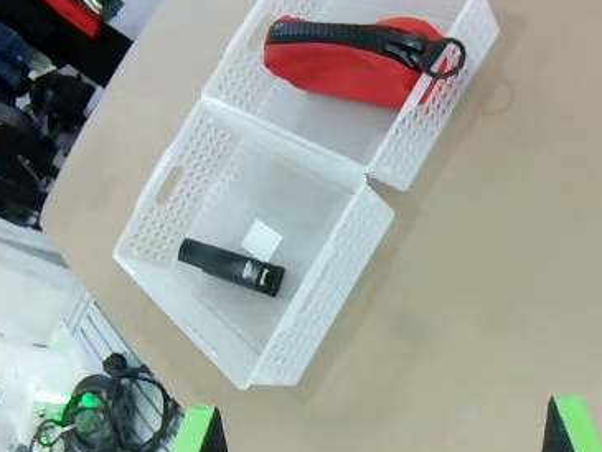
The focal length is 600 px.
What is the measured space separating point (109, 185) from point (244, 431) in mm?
488

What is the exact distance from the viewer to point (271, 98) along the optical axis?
728mm

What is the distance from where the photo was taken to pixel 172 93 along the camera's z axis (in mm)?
885

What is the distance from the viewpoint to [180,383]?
66.4 centimetres

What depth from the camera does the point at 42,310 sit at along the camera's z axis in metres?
2.088

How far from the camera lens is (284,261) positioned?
2.038ft

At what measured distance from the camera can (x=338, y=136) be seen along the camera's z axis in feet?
2.081

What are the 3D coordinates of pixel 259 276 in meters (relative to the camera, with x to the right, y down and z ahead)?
(-0.042, 0.050, 0.596)

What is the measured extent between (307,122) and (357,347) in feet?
0.884

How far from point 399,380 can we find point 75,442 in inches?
26.11

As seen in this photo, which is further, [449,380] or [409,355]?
[409,355]

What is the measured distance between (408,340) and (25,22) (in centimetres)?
173.4

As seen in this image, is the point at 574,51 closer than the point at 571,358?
No

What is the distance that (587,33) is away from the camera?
0.490 meters

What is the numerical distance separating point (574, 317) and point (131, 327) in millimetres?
548

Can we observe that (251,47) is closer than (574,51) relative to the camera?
No

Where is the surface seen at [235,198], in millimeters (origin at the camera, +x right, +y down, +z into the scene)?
(-78, -32, 702)

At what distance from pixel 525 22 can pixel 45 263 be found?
2112mm

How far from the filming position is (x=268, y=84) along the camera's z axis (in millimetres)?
730

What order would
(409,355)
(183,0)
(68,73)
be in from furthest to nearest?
(68,73)
(183,0)
(409,355)

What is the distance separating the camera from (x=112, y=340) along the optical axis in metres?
0.998

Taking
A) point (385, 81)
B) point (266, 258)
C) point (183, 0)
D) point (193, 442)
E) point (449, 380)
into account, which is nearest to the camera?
point (193, 442)

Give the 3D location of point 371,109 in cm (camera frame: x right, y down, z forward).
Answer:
(7.3, -12.2, 61.8)
